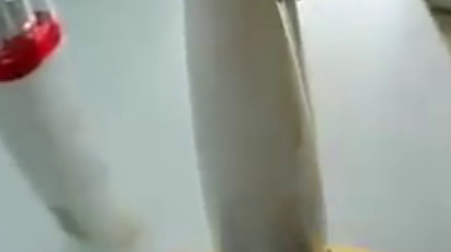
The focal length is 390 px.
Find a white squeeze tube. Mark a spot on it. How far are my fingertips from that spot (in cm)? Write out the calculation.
Where the fingertips would meet: pixel (249, 237), depth ≈ 12.4 cm
White squeeze tube: pixel (247, 88), depth ≈ 6.7 cm
Forward = object depth − fingertip depth = 6.7 − 12.4 = -5.7 cm
Right of the fingertips ≈ 0.1 cm
Down from the fingertips ≈ -5.0 cm
Straight-line distance = √(forward² + right² + down²) = √((-5.7)² + 0.1² + (-5.0)²) = 7.6 cm
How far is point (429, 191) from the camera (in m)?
0.217
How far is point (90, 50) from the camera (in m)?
0.383
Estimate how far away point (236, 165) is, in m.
0.071
